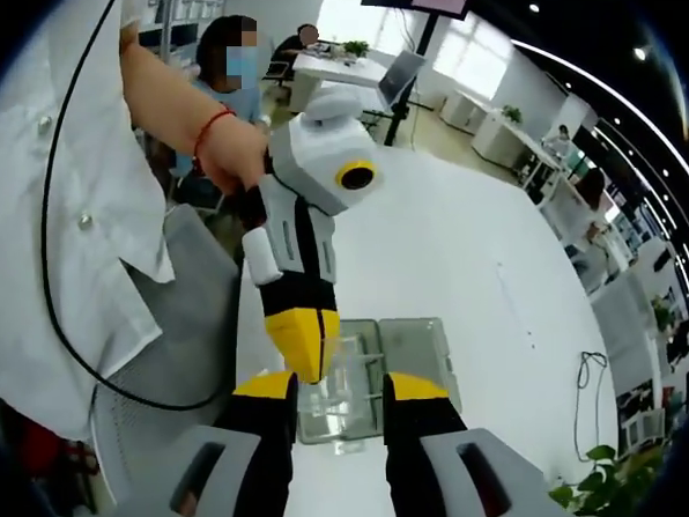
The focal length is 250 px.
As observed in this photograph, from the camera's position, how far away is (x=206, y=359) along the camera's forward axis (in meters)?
0.245

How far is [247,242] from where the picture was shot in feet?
0.445

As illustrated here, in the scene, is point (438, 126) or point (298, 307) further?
point (438, 126)

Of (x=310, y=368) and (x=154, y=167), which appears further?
(x=154, y=167)

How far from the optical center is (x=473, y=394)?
0.323 m

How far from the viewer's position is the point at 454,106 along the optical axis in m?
3.576

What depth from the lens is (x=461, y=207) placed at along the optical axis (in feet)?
2.128

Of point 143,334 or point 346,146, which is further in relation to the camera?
point 143,334

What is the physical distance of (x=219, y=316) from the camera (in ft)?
0.970

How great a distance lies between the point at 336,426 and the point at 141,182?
35.5 cm

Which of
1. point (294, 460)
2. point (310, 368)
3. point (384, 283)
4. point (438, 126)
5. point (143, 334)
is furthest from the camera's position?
point (438, 126)

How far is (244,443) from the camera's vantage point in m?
0.051

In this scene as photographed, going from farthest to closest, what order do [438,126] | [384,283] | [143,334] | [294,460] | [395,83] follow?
[438,126], [395,83], [384,283], [294,460], [143,334]

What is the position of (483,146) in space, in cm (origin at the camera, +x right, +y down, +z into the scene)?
(218.4, -177.4, 310.0)

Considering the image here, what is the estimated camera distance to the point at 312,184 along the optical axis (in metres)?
0.155

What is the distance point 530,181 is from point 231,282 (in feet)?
13.303

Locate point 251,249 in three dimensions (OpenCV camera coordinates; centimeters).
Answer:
(-5.4, -0.6, 13.5)

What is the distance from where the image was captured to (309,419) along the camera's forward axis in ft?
0.840

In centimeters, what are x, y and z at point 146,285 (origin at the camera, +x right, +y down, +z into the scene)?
(-20.2, 2.5, 18.8)

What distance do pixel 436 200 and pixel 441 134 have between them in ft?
11.459

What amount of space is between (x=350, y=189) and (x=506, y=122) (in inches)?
168.48

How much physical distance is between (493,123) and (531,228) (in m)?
3.289

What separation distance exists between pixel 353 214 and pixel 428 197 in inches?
10.05
